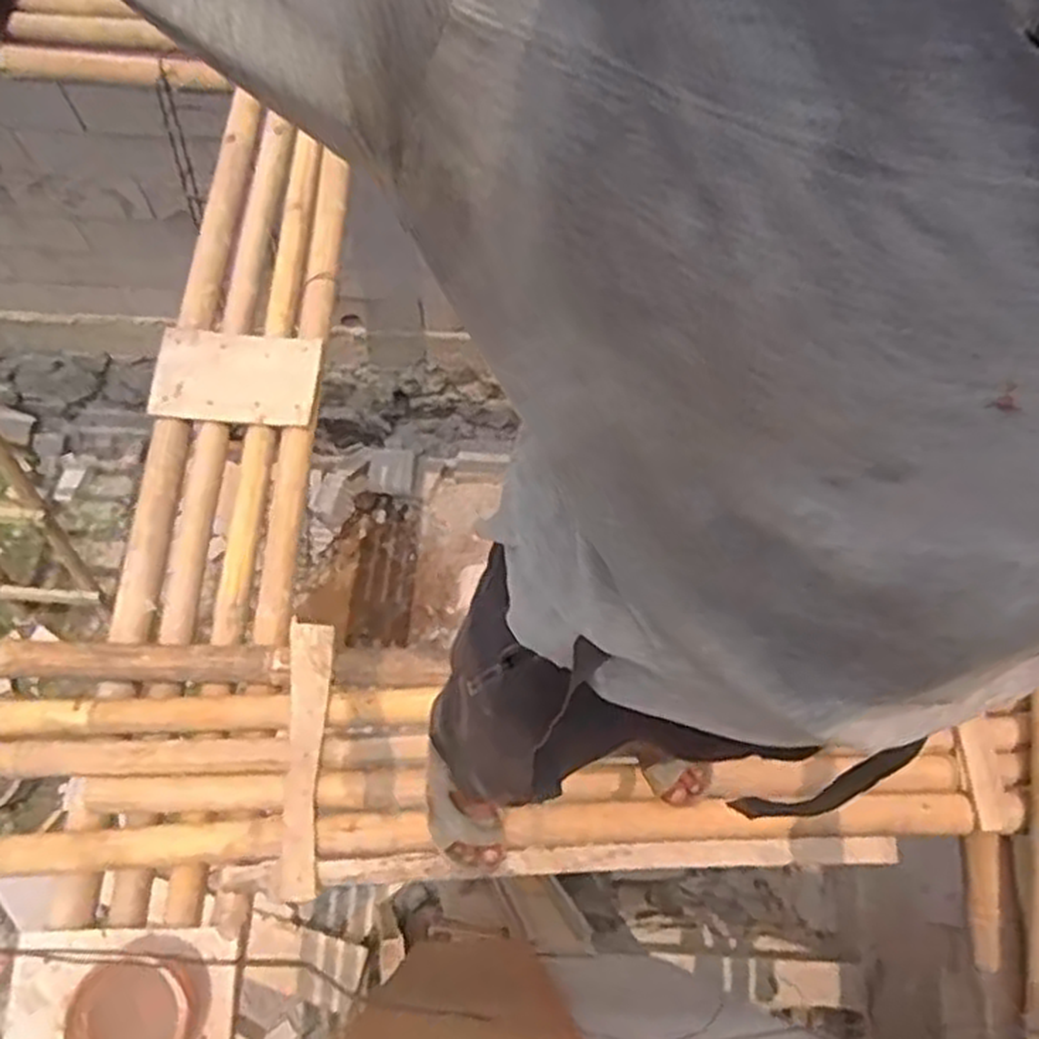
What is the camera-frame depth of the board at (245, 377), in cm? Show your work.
Edges: (153, 371), (317, 385)
True span across the view ≈ 29.9 cm
Span in the image = √((317 - 153)² + (385 - 371)²) = 165 px
Focal length ≈ 880 px
Depth = focal length · true span / span in the image = 880 · 29.9 / 165 = 159.5 cm
